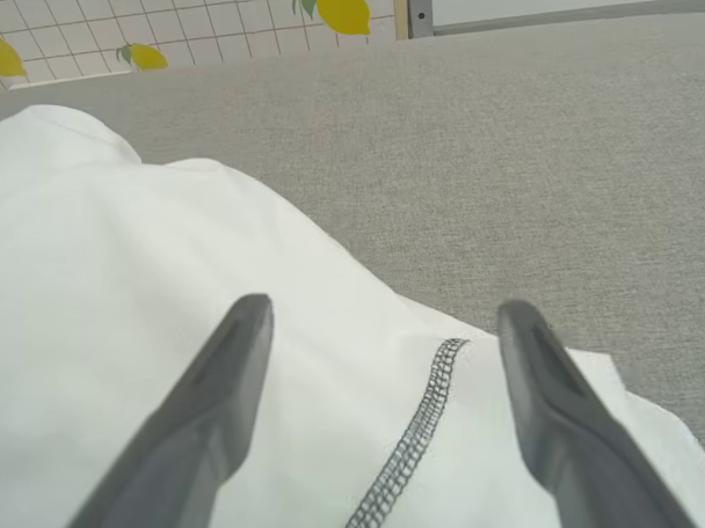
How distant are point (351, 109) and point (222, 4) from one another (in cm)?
64.1

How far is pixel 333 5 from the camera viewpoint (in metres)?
0.895

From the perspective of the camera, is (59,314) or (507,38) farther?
(507,38)

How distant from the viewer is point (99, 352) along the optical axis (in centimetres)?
17.4

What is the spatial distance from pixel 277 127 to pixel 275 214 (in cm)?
16.3

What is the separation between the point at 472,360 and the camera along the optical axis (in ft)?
0.576

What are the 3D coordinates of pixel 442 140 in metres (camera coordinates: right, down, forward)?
(0.053, -0.071, 0.330)

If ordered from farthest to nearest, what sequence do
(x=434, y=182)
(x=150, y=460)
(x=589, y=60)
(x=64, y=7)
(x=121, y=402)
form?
(x=64, y=7)
(x=589, y=60)
(x=434, y=182)
(x=121, y=402)
(x=150, y=460)

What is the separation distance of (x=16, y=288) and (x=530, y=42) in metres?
0.372

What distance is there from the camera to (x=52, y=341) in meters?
0.175

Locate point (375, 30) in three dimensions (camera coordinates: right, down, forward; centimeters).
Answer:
(3.8, -37.4, 91.7)

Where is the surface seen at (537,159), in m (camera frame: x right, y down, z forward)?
(0.100, -0.057, 0.308)

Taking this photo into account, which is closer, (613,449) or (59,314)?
(613,449)

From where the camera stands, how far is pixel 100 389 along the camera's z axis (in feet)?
0.563

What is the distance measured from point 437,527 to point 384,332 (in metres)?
0.062

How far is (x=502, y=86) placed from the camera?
369 mm

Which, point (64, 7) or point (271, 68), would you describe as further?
point (64, 7)

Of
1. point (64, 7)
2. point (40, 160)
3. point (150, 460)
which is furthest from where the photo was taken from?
point (64, 7)

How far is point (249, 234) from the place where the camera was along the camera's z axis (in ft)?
0.660

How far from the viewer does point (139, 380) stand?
17.2 cm

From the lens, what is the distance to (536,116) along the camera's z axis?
0.339 metres

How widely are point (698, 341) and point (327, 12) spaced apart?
2.701 ft

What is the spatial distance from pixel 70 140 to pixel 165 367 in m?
0.102
